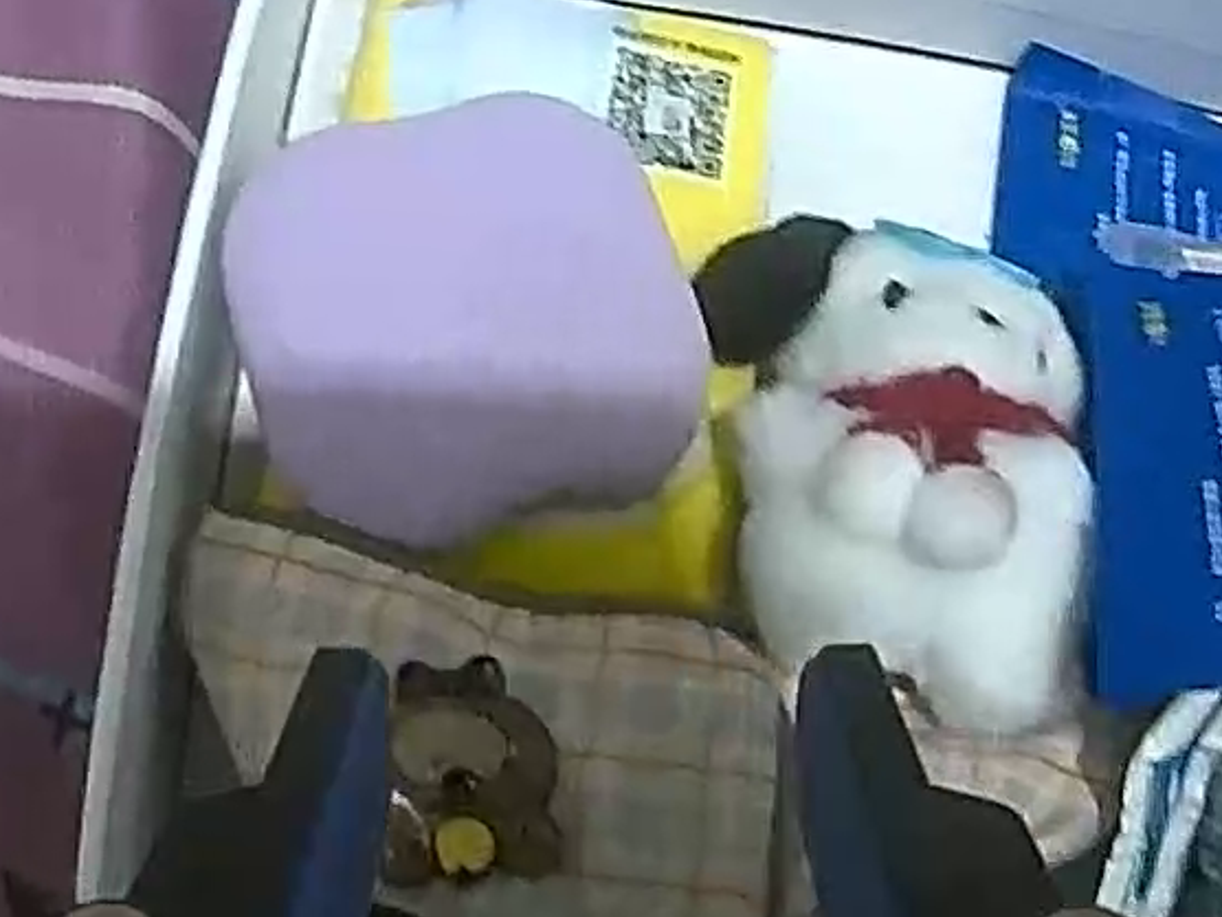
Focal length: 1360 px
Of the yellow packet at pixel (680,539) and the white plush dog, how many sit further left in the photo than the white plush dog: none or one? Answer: one
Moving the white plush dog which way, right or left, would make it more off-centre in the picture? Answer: right
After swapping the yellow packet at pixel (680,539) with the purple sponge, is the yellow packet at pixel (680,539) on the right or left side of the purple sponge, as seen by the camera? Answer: left
